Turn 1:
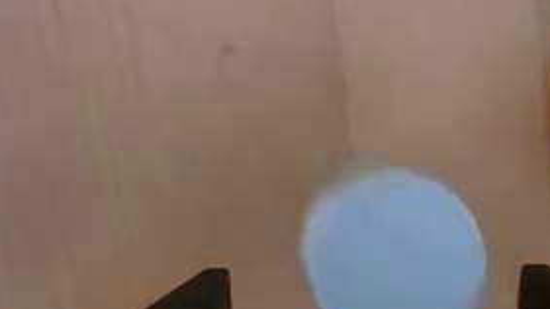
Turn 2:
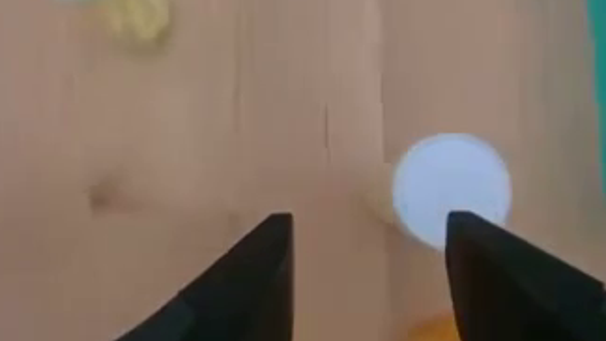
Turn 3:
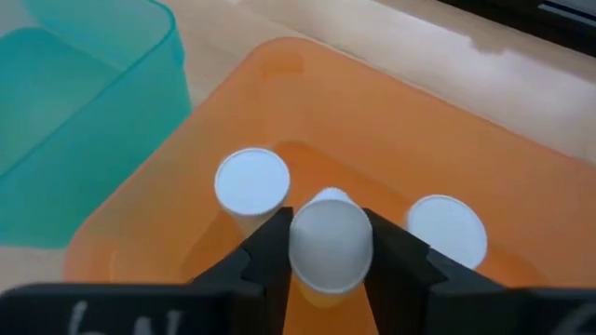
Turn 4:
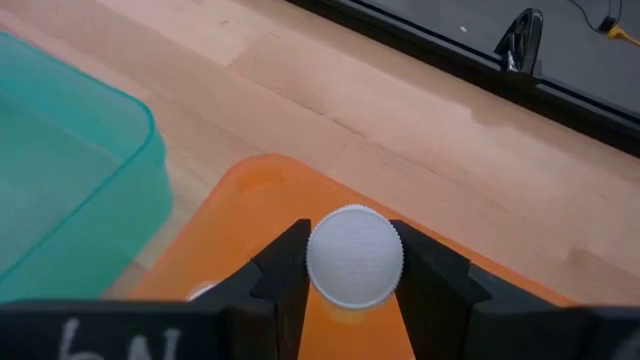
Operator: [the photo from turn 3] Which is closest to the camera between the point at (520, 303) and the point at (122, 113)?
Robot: The point at (520, 303)
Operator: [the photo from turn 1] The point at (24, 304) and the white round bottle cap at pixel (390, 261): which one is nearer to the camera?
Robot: The white round bottle cap at pixel (390, 261)
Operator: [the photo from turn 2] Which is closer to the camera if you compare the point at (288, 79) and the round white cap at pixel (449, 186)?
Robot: The round white cap at pixel (449, 186)
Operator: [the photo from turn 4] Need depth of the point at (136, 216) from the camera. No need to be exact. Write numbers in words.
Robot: Fifteen centimetres
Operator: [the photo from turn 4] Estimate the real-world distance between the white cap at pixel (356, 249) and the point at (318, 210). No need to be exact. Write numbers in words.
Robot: Eleven centimetres
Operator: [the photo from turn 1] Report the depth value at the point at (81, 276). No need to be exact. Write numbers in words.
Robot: Fifteen centimetres
